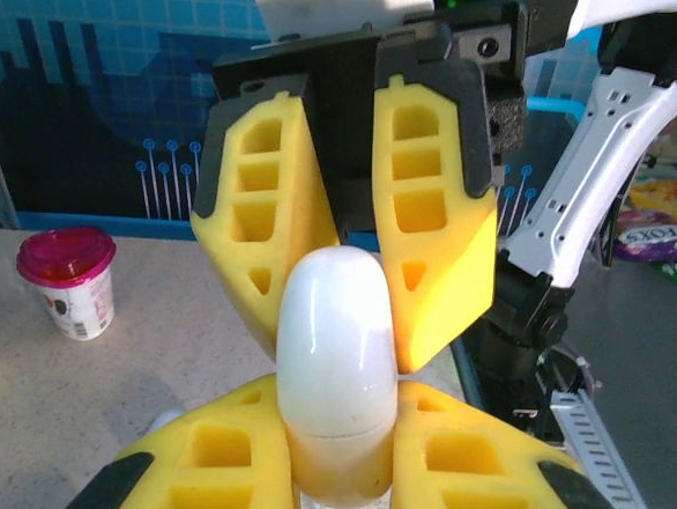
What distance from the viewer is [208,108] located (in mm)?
675

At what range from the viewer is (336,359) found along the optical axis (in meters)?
0.07

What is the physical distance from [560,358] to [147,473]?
57.6 centimetres

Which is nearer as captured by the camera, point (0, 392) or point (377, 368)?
point (377, 368)

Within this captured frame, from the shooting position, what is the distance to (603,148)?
386 millimetres

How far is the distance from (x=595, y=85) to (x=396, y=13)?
13.62 inches

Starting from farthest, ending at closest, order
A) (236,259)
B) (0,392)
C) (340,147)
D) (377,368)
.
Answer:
(0,392) → (340,147) → (236,259) → (377,368)

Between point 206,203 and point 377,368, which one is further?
point 206,203

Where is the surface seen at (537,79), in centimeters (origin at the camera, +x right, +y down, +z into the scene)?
(29.4, -25.8, 65.3)

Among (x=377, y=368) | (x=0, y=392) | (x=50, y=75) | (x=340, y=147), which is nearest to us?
(x=377, y=368)

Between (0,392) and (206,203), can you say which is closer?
(206,203)

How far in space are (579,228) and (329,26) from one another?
351 mm

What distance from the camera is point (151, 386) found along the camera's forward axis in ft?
1.55

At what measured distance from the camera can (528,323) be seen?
425mm

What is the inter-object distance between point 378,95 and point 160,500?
0.299 feet

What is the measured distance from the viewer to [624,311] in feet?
2.10

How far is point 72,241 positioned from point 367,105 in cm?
47.0

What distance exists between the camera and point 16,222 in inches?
30.25

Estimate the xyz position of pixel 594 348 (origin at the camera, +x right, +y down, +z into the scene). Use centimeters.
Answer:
(32.7, 12.0, 57.3)

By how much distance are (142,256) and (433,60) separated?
648 millimetres

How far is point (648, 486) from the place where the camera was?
421 mm

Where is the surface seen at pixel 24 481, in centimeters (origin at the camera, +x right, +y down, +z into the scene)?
(-26.7, 19.3, 38.3)

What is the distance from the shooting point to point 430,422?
7.1 cm
